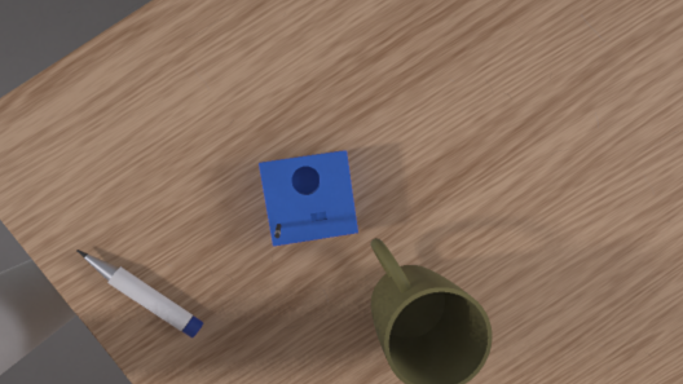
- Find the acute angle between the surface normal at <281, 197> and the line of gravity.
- Roughly 0 deg
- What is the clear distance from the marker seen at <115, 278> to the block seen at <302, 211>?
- Roughly 9.7 centimeters
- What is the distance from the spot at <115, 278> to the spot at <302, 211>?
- Roughly 17.1 centimeters
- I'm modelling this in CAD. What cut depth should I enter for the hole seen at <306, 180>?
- Roughly 1.5 centimeters
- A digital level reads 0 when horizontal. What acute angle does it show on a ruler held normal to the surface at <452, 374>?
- Roughly 1 deg
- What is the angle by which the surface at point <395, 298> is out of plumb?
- Roughly 1 deg
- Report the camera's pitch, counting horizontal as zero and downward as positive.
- Roughly 83 deg
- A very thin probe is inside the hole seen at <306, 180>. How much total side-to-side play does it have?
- Roughly 2.4 centimeters
